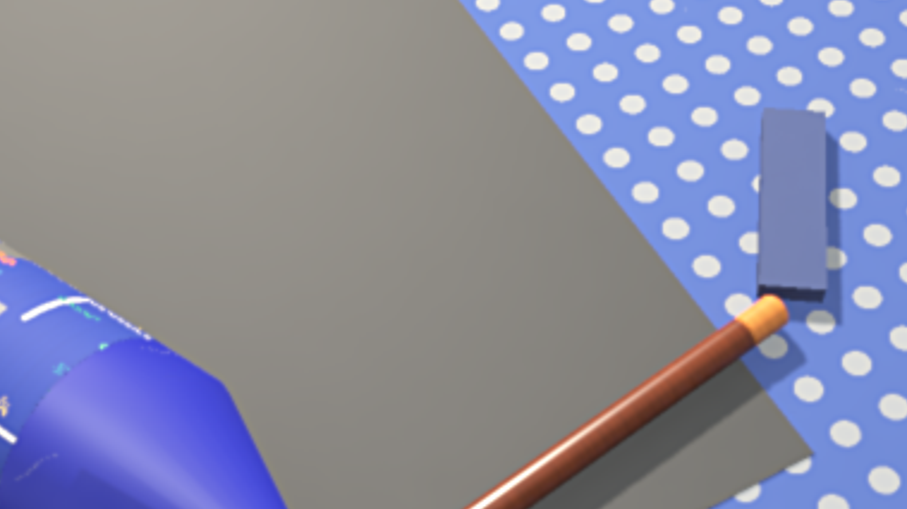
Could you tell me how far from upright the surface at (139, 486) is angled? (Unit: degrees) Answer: 59
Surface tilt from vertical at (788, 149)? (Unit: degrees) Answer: 90
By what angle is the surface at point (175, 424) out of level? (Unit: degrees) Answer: 33
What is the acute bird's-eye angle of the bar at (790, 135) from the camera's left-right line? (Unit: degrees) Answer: 82
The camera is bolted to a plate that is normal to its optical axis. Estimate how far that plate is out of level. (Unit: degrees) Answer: 37
